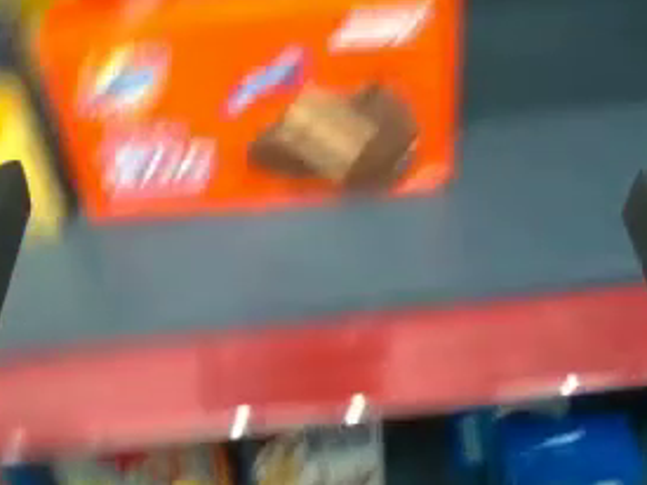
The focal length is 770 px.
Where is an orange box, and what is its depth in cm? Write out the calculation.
Location: (252, 88)
Edges: (53, 110), (460, 66)
Size in pixels = √((460 - 53)² + (110 - 66)²) = 409 px
Real size ≈ 17.4 cm
Distance = focal length · real size / size in pixels = 770 · 17.4 / 409 = 32.8 cm
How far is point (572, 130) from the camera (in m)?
0.398
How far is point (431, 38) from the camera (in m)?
0.315
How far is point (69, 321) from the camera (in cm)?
31.6
